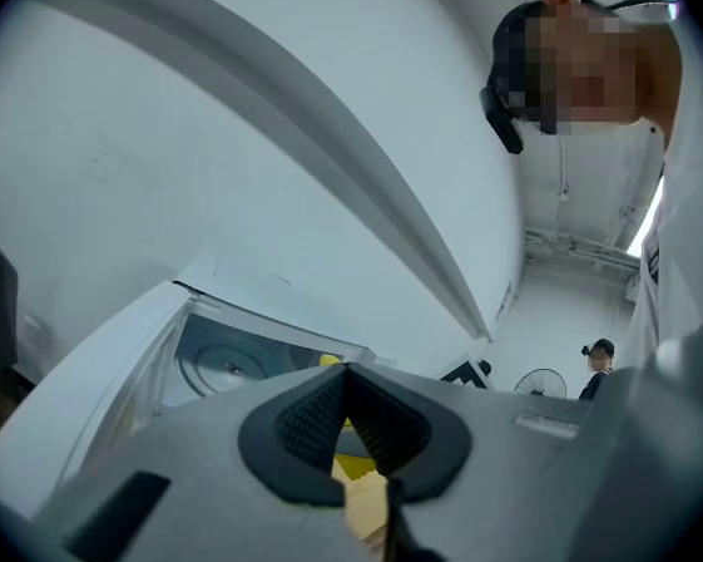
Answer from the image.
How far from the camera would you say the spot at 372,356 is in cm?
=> about 37.2 cm
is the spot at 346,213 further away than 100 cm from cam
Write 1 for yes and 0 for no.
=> 0
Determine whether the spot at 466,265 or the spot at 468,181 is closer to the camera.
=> the spot at 468,181
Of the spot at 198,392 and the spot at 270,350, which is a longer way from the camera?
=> the spot at 270,350
